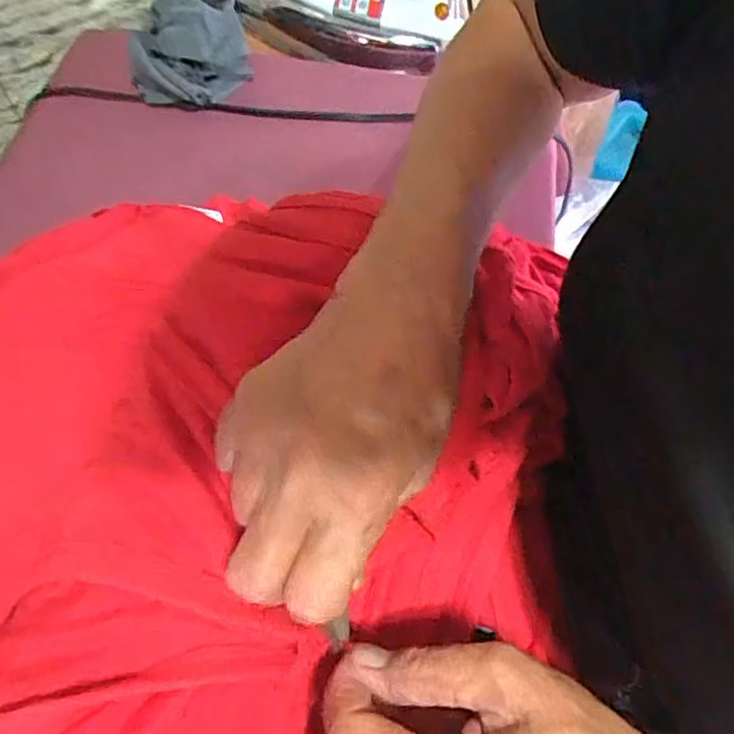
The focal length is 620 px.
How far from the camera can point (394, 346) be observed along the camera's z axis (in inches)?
9.08

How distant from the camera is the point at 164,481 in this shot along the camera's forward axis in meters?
0.27

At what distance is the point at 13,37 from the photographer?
0.63 m

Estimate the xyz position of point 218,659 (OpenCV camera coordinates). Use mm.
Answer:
(-56, 110, 243)

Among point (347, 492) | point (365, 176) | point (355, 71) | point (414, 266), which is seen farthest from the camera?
point (355, 71)

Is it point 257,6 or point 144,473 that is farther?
point 257,6

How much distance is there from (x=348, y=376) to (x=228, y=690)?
0.12 meters

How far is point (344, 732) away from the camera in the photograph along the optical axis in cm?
21.2

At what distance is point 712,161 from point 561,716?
9.36 inches

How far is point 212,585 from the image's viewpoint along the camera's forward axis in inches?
9.97

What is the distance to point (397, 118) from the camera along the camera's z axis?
0.55 m

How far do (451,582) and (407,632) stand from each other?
0.03 metres

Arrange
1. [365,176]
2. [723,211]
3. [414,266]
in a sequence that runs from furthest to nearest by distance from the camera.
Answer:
1. [365,176]
2. [723,211]
3. [414,266]

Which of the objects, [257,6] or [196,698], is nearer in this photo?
[196,698]

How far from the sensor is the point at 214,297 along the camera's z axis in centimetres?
29.6

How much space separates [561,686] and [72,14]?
0.74 m

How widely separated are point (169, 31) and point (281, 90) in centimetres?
10.5

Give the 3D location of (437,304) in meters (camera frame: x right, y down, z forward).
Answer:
(0.028, -0.025, 0.240)

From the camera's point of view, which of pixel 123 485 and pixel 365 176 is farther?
pixel 365 176

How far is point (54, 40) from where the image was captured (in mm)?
653

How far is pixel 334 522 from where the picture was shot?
0.21 metres

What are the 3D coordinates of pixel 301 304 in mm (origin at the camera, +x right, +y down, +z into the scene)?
(-30, -29, 283)

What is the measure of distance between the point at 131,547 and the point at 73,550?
2.3 centimetres
